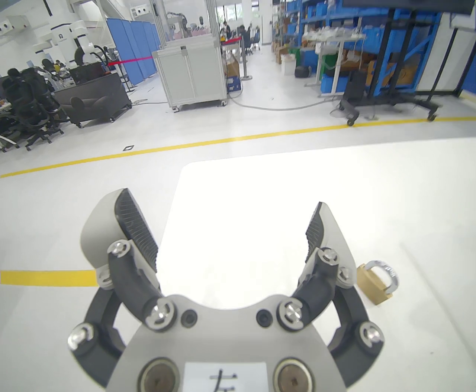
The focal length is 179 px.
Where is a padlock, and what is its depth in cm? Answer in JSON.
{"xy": [373, 284], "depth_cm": 20.6}
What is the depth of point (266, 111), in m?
2.504
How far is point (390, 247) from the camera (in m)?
0.259
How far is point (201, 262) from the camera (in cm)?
28.6
